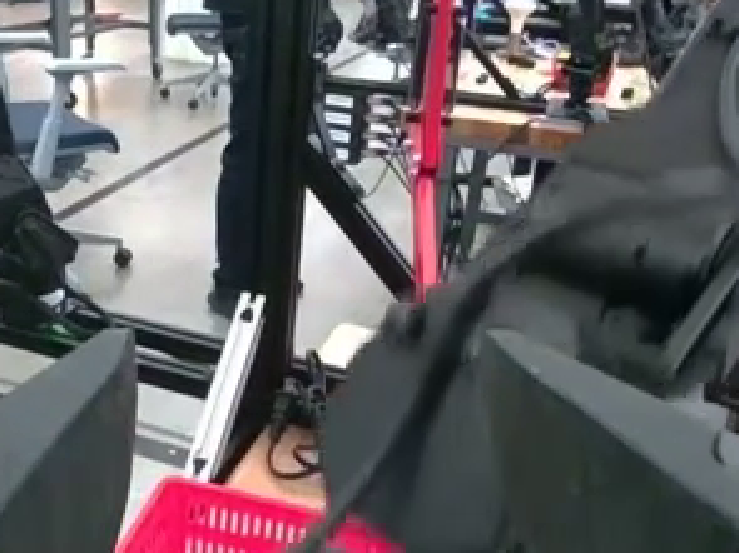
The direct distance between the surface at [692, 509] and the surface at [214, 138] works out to 441.2 centimeters.
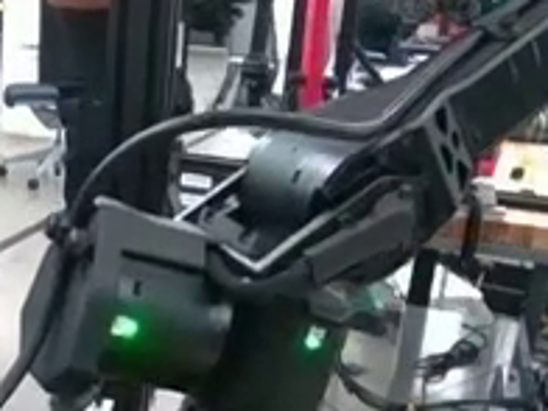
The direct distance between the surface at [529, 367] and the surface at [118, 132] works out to 228.7 centimeters.
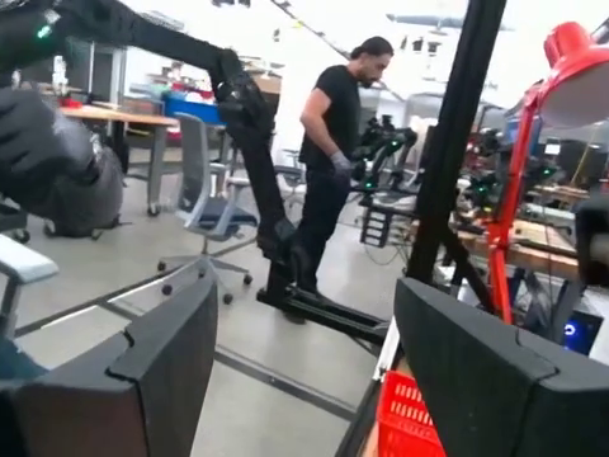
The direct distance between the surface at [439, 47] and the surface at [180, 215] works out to 410.5 centimeters.
